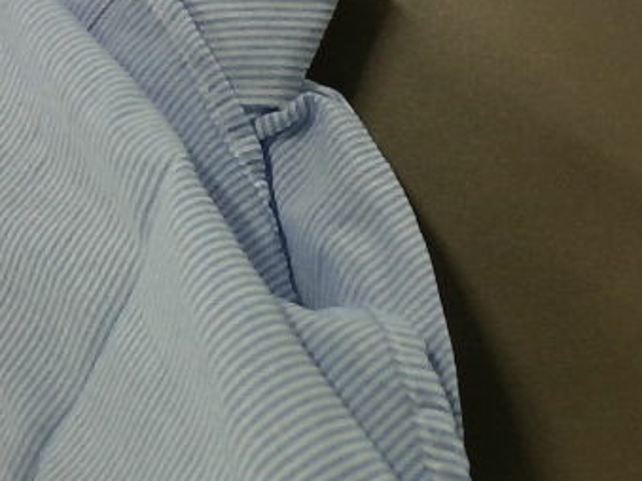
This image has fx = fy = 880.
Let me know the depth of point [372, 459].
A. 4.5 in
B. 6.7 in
B
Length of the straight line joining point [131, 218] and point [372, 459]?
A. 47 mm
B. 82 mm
B
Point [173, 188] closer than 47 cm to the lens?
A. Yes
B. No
A
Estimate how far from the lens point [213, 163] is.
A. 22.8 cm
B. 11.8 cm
A
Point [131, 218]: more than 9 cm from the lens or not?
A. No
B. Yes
B
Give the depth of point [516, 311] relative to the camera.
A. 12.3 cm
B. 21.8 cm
B
